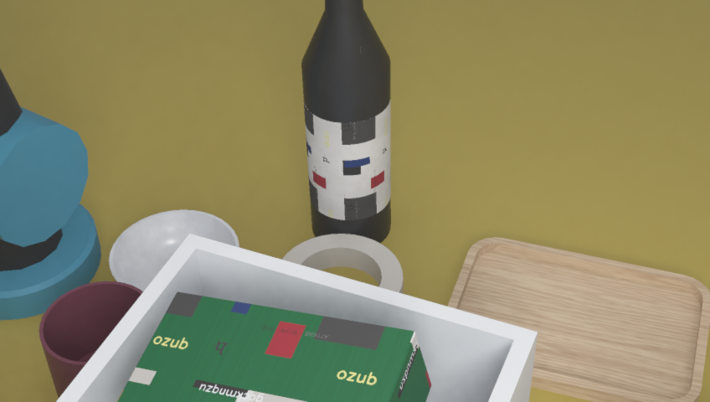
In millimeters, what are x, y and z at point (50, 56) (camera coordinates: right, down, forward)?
(-360, -171, 1291)

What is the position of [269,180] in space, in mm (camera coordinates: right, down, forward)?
(-87, -21, 1106)

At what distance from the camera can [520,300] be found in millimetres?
965

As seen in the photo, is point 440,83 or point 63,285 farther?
point 440,83

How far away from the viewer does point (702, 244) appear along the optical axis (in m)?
1.019

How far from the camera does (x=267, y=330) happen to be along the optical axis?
683 mm

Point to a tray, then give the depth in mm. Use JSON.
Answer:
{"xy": [593, 320], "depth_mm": 945}

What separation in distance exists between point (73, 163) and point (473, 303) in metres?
0.368

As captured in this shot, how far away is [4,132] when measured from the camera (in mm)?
878

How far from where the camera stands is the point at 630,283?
0.978 meters

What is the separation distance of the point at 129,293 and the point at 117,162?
279mm

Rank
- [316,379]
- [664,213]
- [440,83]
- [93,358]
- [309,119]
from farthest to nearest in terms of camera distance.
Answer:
[440,83]
[664,213]
[309,119]
[93,358]
[316,379]

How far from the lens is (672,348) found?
918 millimetres

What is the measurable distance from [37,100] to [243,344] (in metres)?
0.647

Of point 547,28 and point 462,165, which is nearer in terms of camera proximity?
point 462,165

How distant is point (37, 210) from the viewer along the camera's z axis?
0.917 m

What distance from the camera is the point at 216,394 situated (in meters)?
0.659

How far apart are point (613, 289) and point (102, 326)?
0.447m
